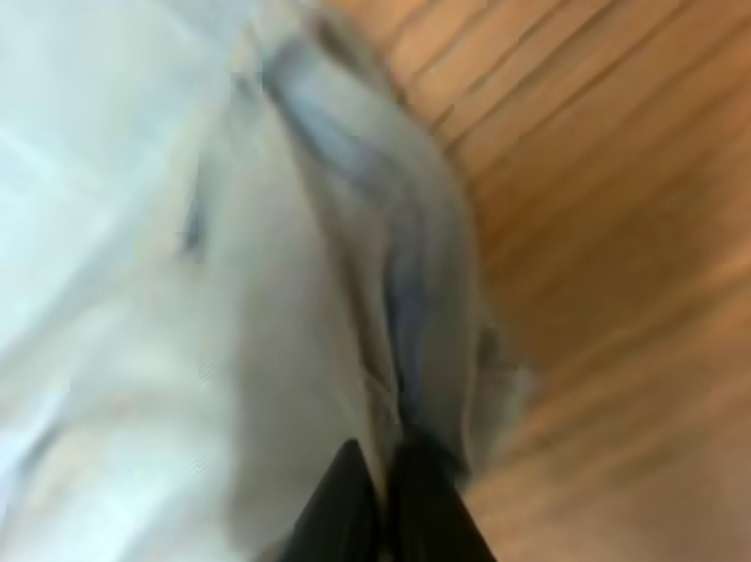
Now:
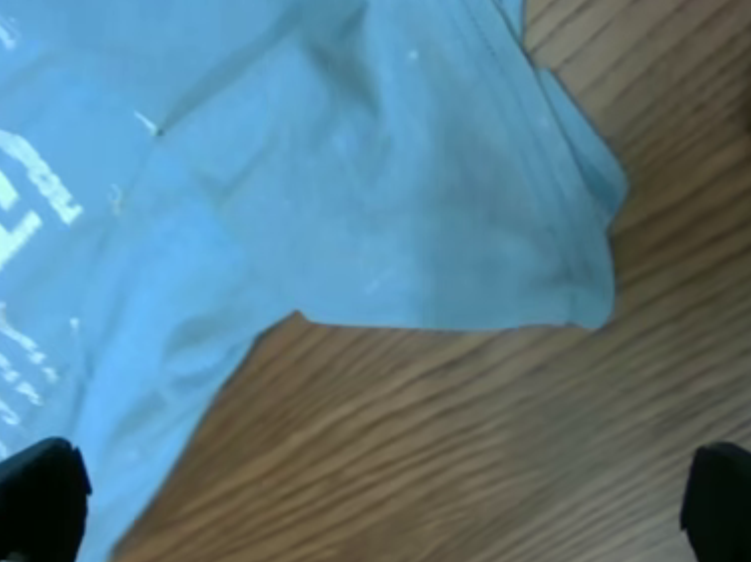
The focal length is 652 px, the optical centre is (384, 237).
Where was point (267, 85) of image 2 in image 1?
[212, 25]
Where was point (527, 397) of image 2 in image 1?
[624, 509]
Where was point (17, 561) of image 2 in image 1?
on the gripper
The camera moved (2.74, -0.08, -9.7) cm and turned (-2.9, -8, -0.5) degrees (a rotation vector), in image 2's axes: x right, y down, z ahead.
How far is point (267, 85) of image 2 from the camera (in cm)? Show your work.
Same point in image 1: (212, 25)
Lens distortion: small
Without the rotation = (212, 25) rotated by (2.9, 8, 0.5) degrees = (306, -7)
Shift in y = -7 - 85 = -92 px
Pixels from centre = -7 - 237 = -244 px
Depth = (focal length * move down - pixels from centre * move ahead) / shift = (652 * (-0.08) - (-244) * (-9.7)) / (-92) = (-52.16 - 2366.8) / (-92) = -2418.96 / (-92) = 26.3 cm
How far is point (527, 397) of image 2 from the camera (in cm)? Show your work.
Same point in image 1: (624, 509)
Lens distortion: small
Without the rotation = (624, 509) rotated by (2.9, 8, 0.5) degrees = (725, 489)
Shift in x = 725 - 527 = 198 px
Pixels from centre = 725 - 384 = 341 px
Depth = (focal length * move right - pixels from centre * move ahead) / shift = (652 * 2.74 - 341 * (-9.7)) / 198 = (1786.48 - (-3307.7)) / 198 = 5094.18 / 198 = 25.7 cm
